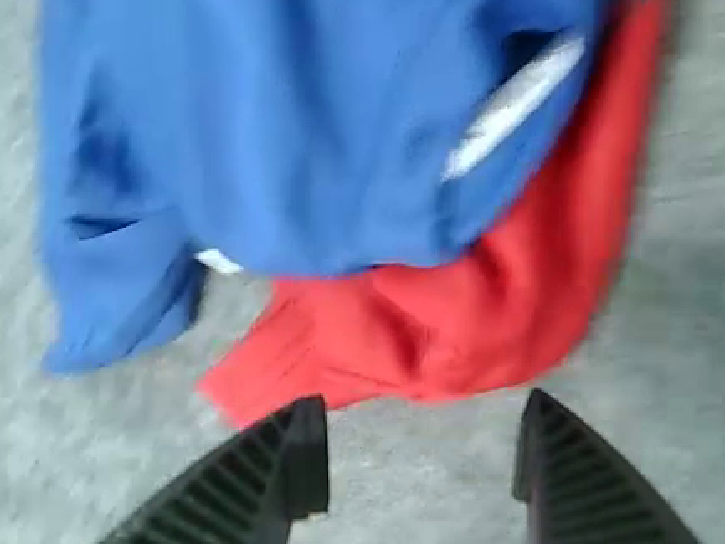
Estimate how far from the lens the spot at pixel (x=277, y=298) is. Give it in centimeters. Round it. Leave out the unit.
24
how far between the spot at pixel (x=704, y=191) and the spot at pixel (x=62, y=404)
Give it in centimeters. Round it. Leave out the unit.
22
Between the spot at pixel (x=704, y=191) and the spot at pixel (x=171, y=390), what's closest to the camera?
spot at pixel (x=704, y=191)
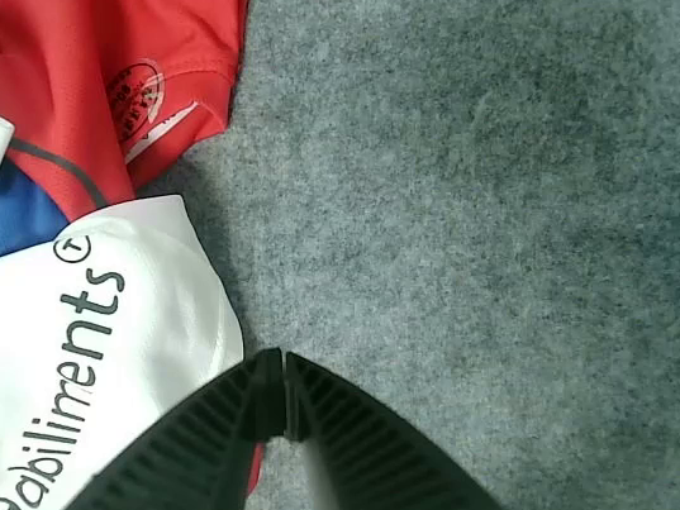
Estimate how far from the lens the spot at pixel (x=369, y=243) is. Give it in centimeters. Round it. Leave out the unit.
24
how far between the spot at pixel (x=632, y=424) and the spot at pixel (x=369, y=243)
Give it in centimeters. Round it. Leave out the unit.
14
Between the spot at pixel (x=13, y=284) and the spot at pixel (x=274, y=292), what's closest to the camera?
spot at pixel (x=13, y=284)
